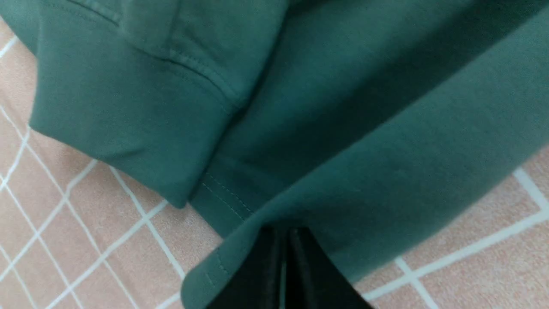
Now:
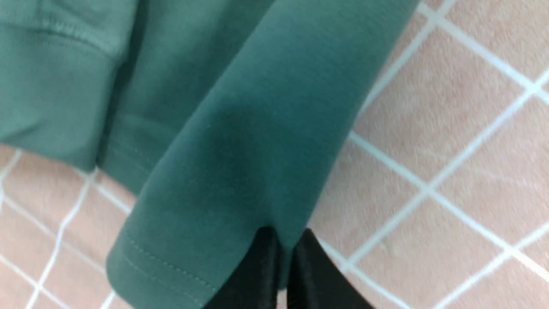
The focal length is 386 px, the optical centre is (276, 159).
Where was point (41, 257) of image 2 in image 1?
[84, 263]
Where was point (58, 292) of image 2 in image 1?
[89, 297]
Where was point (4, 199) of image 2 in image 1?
[66, 202]
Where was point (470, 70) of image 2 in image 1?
out of view
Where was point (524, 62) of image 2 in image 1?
out of view
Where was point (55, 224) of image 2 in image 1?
[104, 242]
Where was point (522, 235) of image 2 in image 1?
out of view
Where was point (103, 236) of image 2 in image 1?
[144, 271]
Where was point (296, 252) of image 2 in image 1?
on the gripper
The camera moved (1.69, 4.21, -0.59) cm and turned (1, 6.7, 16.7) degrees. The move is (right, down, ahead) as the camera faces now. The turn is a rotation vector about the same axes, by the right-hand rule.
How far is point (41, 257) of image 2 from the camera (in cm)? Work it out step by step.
Match in image 1: (84, 263)
Lens distortion: small
Without the rotation = (84, 263) rotated by (-1, -6.7, -16.7) degrees = (66, 338)
Parallax in y = 338 - 257 = 81 px
Pixels from centre = 338 - 159 = 179 px
Depth = (focal length · move down - pixels from centre · move ahead) / parallax = (386 · 4.21 - 179 · (-0.59)) / 81 = (1625.06 - (-105.61)) / 81 = 1730.67 / 81 = 21.4 cm
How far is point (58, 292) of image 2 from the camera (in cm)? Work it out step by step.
Match in image 1: (89, 297)
Lens distortion: small
Without the rotation = (89, 297) rotated by (-1, -6.7, -16.7) degrees = (82, 371)
Parallax in y = 371 - 292 = 79 px
Pixels from centre = 371 - 159 = 212 px
Depth = (focal length · move down - pixels from centre · move ahead) / parallax = (386 · 4.21 - 212 · (-0.59)) / 79 = (1625.06 - (-125.08)) / 79 = 1750.14 / 79 = 22.2 cm
